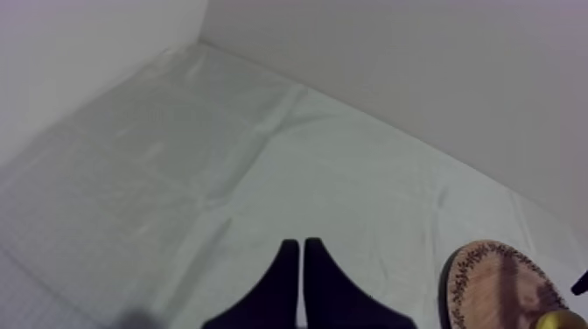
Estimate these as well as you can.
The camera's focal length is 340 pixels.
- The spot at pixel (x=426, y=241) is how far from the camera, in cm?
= 43.1
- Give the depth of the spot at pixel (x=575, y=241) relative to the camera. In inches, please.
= 24.2
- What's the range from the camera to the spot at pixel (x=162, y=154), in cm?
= 41.0
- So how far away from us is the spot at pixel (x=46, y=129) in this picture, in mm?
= 365
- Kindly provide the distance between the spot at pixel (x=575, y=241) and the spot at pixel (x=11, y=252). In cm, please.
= 105.4
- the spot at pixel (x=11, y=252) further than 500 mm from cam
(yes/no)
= No.
